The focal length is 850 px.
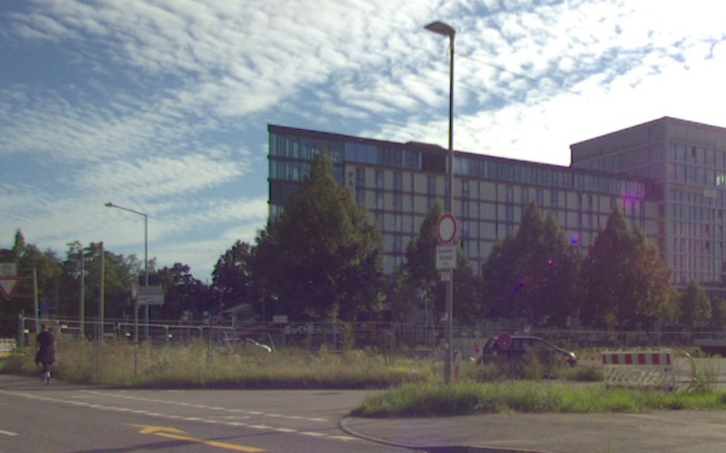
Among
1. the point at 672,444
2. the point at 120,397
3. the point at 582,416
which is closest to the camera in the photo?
the point at 672,444

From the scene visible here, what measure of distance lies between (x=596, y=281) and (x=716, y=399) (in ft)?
194

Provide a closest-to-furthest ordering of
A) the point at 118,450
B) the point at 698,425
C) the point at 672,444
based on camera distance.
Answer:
1. the point at 672,444
2. the point at 118,450
3. the point at 698,425

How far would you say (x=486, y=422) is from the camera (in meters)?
13.3

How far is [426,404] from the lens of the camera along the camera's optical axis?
50.0 ft

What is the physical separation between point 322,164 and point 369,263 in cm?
842

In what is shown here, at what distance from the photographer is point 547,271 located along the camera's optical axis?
6873 cm

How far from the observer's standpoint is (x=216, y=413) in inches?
709

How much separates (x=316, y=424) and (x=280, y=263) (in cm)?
4660

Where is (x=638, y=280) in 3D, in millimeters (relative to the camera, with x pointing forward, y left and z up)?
(72983, -24481, -4506)

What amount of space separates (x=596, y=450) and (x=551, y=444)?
0.64 metres

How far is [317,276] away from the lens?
60.0 m

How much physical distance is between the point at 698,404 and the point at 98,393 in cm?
1648

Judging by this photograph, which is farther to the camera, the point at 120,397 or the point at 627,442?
the point at 120,397

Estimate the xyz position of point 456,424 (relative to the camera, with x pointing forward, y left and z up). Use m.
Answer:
(13.41, -1.52, -3.10)

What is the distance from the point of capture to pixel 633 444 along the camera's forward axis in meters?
9.58

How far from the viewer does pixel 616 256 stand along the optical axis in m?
74.1

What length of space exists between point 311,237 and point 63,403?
4037cm

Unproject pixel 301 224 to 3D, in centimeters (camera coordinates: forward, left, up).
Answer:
(6154, 422, 12)

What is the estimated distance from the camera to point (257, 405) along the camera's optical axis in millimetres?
20222

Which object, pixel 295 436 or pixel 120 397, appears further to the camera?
pixel 120 397

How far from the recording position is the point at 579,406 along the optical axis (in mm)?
15110

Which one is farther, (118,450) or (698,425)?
(698,425)
